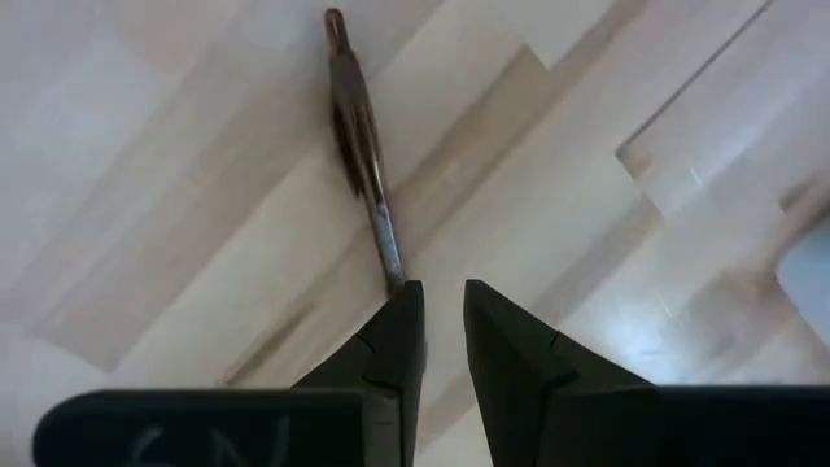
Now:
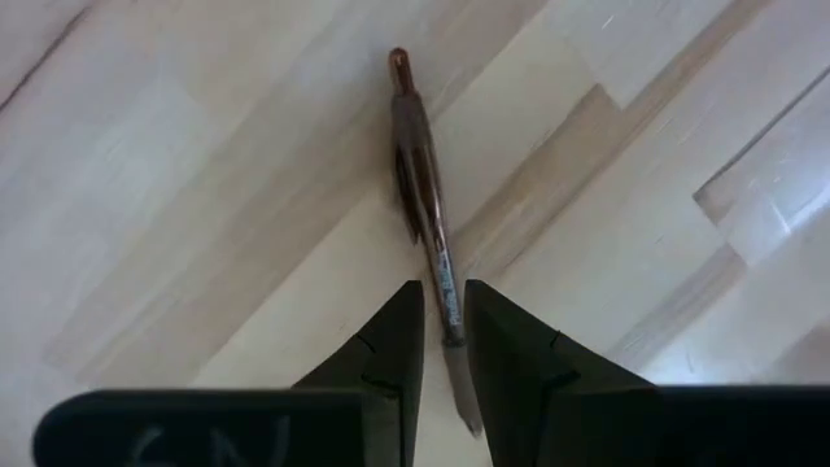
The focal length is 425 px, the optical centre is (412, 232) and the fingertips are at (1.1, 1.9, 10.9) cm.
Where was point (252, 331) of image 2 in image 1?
[205, 285]
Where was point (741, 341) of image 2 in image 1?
[657, 285]
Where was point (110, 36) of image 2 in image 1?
out of view
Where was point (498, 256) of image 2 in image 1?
[434, 210]
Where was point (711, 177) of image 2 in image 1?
[631, 135]
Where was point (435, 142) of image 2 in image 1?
[371, 101]
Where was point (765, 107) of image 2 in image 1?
[679, 71]
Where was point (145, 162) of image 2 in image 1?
[91, 116]
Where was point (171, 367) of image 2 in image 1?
[127, 323]
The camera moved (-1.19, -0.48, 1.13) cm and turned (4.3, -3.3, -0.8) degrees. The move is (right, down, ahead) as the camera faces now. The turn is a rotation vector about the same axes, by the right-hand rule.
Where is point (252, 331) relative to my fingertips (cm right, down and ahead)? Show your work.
In image 1: (205, 285)
Lens distortion: small
With the camera's turn undone = (205, 285) rotated by (-4.3, 3.3, 0.8) degrees = (231, 313)
Shift in x = 231 - 252 = -21 px
Pixels from centre = 231 - 412 = -181 px
Depth = (focal length * move right - pixels from centre * move ahead) / shift = (425 * (-1.19) - (-181) * 1.13) / (-21) = (-505.75 - (-204.53)) / (-21) = -301.22 / (-21) = 14.3 cm
Right of the camera = (x - centre x) * depth / focal length = (252 - 412) * 14.3 / 425 = -5.4 cm
Down from the camera = (y - centre y) * depth / focal length = (331 - 232) * 14.3 / 425 = 3.3 cm
From the fingertips = (right, down, depth) - fingertips = (-5.4, 3.3, 14.3) - (1.1, 1.9, 10.9) = (-6.5, 1.4, 3.4) cm
Is that point where the fingertips would close? no
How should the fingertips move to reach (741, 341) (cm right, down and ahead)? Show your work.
In image 1: (657, 285)
Lens distortion: small
With the camera's turn undone = (657, 285) rotated by (-4.3, 3.3, 0.8) degrees = (693, 324)
Shift in x = 693 - 741 = -48 px
Pixels from centre = 693 - 412 = 281 px
Depth = (focal length * move right - pixels from centre * move ahead) / shift = (425 * (-1.19) - 281 * 1.13) / (-48) = (-505.75 - 317.53) / (-48) = -823.28 / (-48) = 17.2 cm
Right of the camera ~ 13.5 cm
Down from the camera ~ 4.5 cm
From the fingertips = (right, down, depth) - fingertips = (13.5, 4.5, 17.2) - (1.1, 1.9, 10.9) = (12.4, 2.6, 6.3) cm
Is that point where the fingertips would close? no
